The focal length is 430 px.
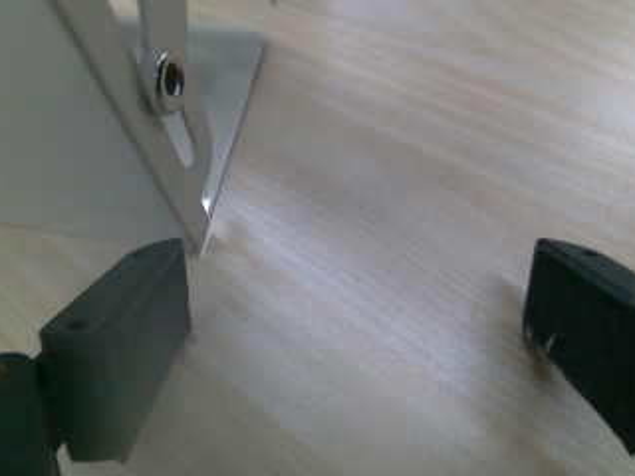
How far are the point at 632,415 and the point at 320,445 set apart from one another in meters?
0.058

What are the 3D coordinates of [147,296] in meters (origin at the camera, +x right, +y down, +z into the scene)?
(-0.028, 0.010, 0.072)

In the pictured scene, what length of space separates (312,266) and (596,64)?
120 millimetres

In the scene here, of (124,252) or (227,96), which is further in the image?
(227,96)

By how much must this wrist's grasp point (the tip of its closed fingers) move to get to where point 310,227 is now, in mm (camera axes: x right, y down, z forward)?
(-11, -9, 5)

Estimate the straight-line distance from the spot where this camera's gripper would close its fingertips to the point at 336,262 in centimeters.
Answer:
0.4

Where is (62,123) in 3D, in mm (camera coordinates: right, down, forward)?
(-41, -18, 68)

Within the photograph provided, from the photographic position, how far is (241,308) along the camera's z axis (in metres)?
0.107

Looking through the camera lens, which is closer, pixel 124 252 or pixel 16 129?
pixel 16 129

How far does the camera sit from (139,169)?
0.075 metres

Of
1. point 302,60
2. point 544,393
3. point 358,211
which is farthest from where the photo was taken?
point 302,60

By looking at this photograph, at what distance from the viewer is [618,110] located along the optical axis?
0.442 feet

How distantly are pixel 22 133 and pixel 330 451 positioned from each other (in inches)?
3.34

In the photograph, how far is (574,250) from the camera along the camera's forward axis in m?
0.079

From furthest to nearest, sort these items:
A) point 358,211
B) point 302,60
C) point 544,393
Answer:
point 302,60, point 358,211, point 544,393

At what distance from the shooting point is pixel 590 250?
0.080 m

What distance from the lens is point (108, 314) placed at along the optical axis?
63 millimetres

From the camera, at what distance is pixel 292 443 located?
0.307 ft

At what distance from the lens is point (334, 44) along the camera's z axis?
149mm

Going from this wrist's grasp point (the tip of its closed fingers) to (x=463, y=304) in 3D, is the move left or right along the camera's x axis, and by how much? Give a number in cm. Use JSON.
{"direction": "right", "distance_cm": 2.7}

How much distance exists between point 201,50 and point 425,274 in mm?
106

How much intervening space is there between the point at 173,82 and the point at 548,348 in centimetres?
8.4

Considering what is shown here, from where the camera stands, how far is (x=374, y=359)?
0.332 ft

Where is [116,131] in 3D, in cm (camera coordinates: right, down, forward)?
(-3.2, -1.7, 6.8)

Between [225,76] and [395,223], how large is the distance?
0.075 meters

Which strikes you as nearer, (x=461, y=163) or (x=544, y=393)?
(x=544, y=393)

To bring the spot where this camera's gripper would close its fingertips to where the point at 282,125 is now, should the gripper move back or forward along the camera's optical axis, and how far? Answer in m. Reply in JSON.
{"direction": "forward", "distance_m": 0.020}
